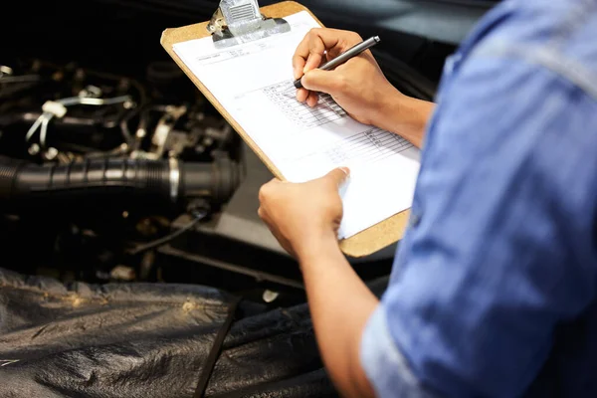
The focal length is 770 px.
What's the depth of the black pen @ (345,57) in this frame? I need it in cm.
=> 89.3 centimetres
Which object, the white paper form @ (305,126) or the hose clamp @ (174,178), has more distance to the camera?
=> the hose clamp
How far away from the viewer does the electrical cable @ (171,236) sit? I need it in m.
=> 1.175 metres
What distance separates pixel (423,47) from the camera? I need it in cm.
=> 129.3 centimetres
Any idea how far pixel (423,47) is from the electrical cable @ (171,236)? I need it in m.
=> 0.524 metres
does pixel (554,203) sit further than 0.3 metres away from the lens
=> yes
